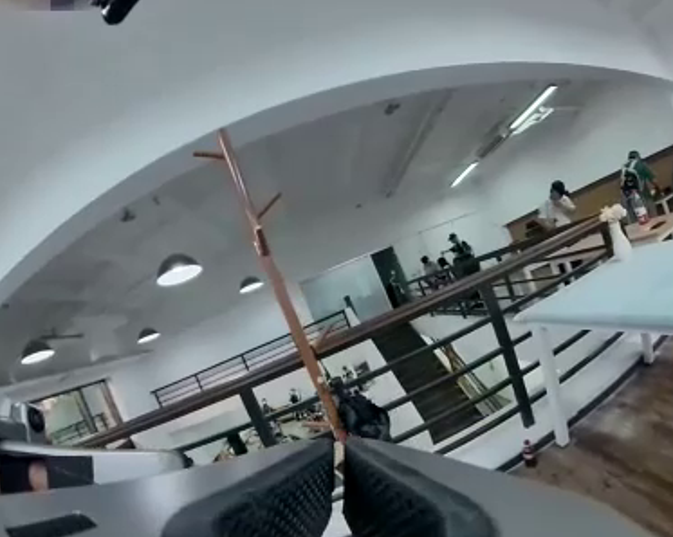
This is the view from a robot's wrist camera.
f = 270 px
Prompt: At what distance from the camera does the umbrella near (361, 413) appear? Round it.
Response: Roughly 66 cm

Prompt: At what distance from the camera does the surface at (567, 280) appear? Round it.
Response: Roughly 146 cm

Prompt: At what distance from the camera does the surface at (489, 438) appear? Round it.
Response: Roughly 120 cm

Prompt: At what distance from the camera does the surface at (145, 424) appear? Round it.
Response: Roughly 113 cm

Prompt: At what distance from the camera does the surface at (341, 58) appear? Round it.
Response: Roughly 141 cm

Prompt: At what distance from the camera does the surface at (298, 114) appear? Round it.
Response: Roughly 148 cm

